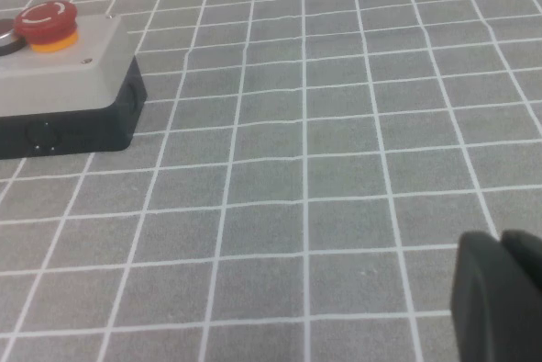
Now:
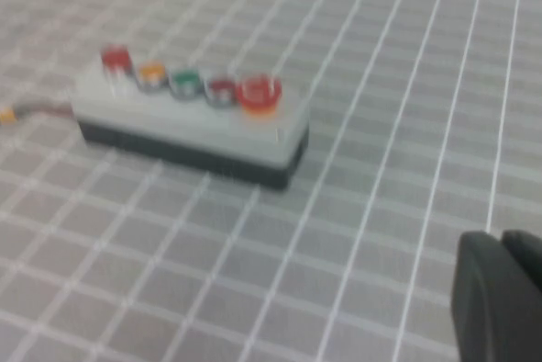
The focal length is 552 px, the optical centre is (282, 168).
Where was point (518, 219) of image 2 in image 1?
[407, 98]
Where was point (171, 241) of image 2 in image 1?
out of view
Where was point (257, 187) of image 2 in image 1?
[92, 155]
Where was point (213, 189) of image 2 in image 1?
[33, 172]
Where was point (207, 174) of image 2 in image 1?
[24, 159]
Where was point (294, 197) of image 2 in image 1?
[143, 152]
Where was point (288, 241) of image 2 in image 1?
[142, 198]
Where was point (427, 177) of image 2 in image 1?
[297, 89]
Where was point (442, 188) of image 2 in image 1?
[316, 94]
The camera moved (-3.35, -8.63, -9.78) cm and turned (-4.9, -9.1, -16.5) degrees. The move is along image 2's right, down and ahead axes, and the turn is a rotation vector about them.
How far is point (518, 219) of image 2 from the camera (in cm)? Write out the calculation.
Match in image 1: (407, 98)
Lens distortion: small
With the camera's turn undone = (407, 98) rotated by (4.9, 9.1, 16.5) degrees = (528, 99)
Parallax in y = 99 - 219 = -120 px
Pixels from centre = 99 - 168 = -69 px
Depth = (focal length * move down - pixels from centre * move ahead) / parallax = (552 * (-8.63) - (-69) * (-9.78)) / (-120) = (-4763.76 - 674.82) / (-120) = -5438.58 / (-120) = 45.3 cm
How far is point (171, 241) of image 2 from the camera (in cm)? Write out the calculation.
Match in image 1: out of view, so can't triangulate
Depth by eye: about 44.3 cm
